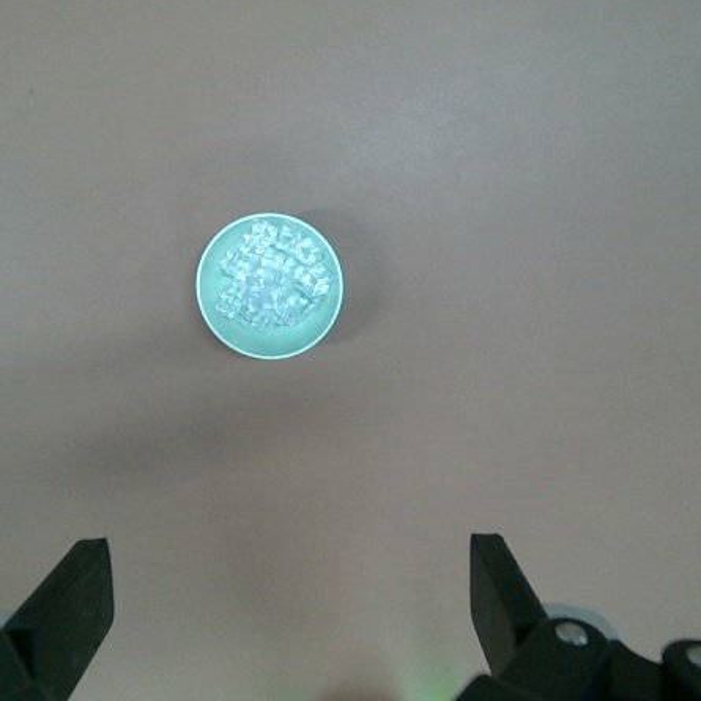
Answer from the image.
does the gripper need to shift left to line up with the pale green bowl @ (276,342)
yes
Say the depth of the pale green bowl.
58.6 cm
